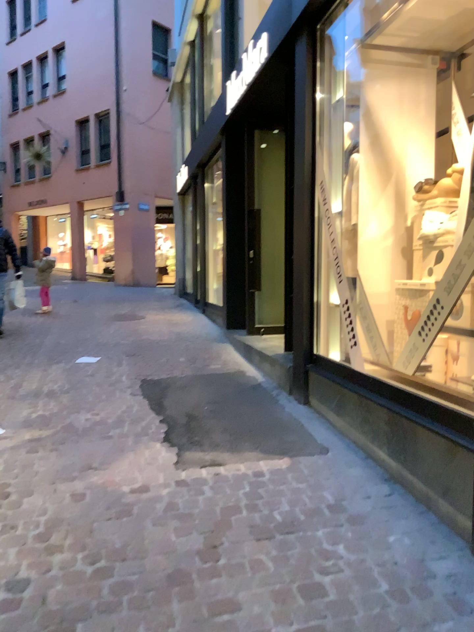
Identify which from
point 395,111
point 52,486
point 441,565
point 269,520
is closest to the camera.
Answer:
point 441,565

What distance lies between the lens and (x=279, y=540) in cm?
218

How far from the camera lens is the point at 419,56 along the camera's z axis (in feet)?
13.3

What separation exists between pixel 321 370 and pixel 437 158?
1932 mm

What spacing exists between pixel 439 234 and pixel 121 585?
9.01 ft

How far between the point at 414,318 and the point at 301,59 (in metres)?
2.14

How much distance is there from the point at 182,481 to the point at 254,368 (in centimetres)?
205

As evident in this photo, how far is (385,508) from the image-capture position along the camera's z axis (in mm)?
2428

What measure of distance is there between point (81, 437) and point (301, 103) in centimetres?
288

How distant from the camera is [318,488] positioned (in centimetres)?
261

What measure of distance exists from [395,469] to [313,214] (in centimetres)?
198

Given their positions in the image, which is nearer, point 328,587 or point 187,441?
point 328,587

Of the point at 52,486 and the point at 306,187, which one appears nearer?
the point at 52,486

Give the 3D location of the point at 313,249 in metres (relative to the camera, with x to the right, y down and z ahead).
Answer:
(0.59, -0.45, 3.98)

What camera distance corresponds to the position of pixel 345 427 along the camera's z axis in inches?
130

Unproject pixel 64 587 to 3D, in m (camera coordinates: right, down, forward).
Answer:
(-0.62, 1.01, 1.90)

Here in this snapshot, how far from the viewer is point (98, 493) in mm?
2619

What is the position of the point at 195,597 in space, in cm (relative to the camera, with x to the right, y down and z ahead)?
(-14, 100, 181)

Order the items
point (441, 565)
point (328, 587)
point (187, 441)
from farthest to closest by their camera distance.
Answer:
point (187, 441), point (441, 565), point (328, 587)

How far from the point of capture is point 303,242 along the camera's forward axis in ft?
13.0

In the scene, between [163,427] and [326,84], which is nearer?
[163,427]

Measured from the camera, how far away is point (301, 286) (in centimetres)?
400

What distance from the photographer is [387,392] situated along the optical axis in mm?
2863
